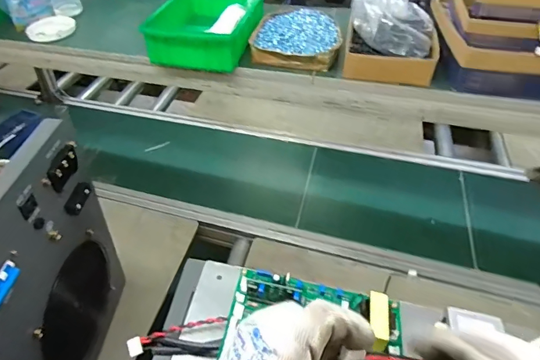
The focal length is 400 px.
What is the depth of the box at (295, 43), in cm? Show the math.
Endpoints: (249, 39), (342, 39)
Actual span ≈ 17.4 cm
Span in the image = 342 - 249 = 93 px
Depth = focal length × actual span / span in the image = 400 × 17.4 / 93 = 74.8 cm
